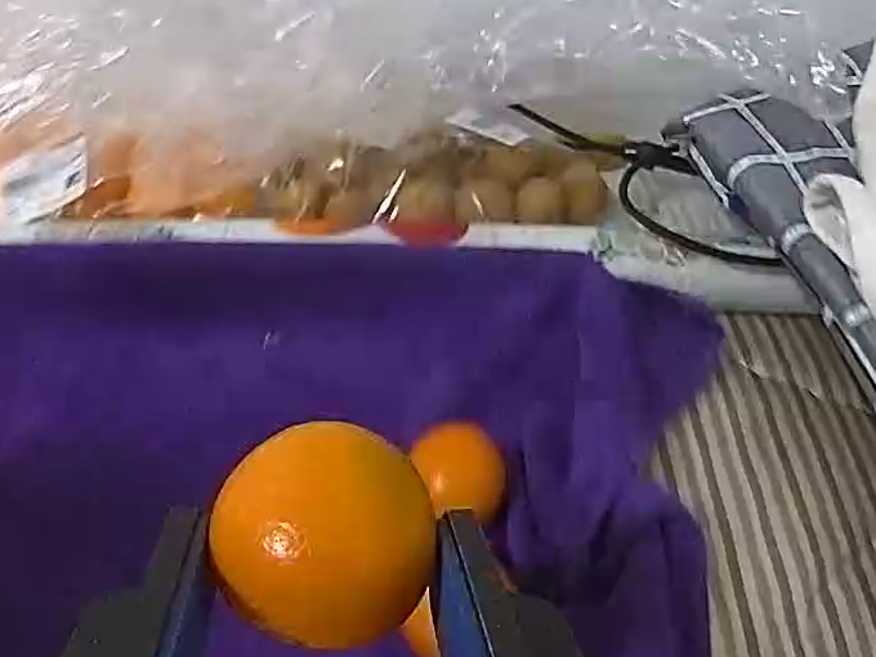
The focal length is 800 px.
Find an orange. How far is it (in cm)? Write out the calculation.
Position in the image: (323, 524)
Opposite edges: (322, 421), (322, 648)
Span in the image = 648 - 421 = 227 px
Actual span ~ 3.2 cm
Distance = focal length * actual span / span in the image = 800 * 3.2 / 227 = 11.3 cm
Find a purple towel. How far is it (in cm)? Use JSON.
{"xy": [95, 385], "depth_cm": 30.0}
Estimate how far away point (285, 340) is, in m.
0.309
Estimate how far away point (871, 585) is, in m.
0.204
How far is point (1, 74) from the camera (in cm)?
38.0
